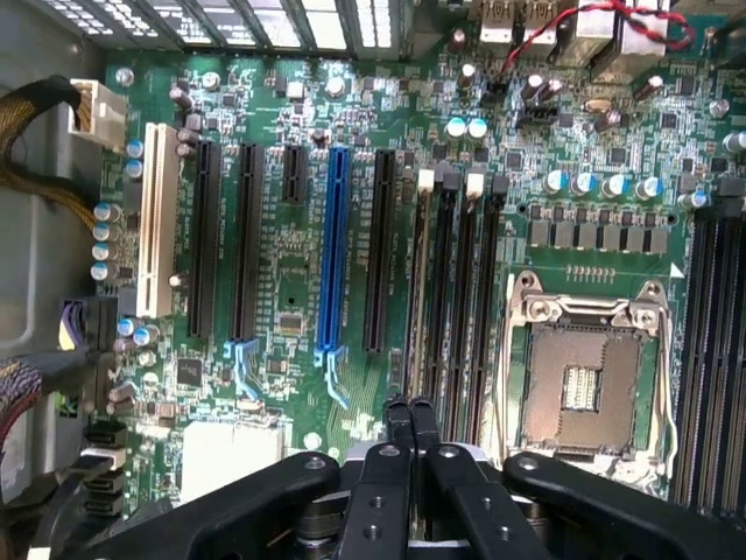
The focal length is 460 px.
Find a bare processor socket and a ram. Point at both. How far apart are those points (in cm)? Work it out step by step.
Bare processor socket: pixel (583, 378), depth: about 20.8 cm
Ram: pixel (419, 268), depth: about 20.9 cm
Difference in the image plane: about 9.0 cm
Depth difference = 20.9 - 20.8 = 0.1 cm
Distance = sqrt(difference in the image plane^2 + depth difference^2) = sqrt(9.0^2 + 0.1^2) = 9.0 cm
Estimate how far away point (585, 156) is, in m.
0.206
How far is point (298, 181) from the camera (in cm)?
20.4
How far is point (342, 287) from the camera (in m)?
0.213
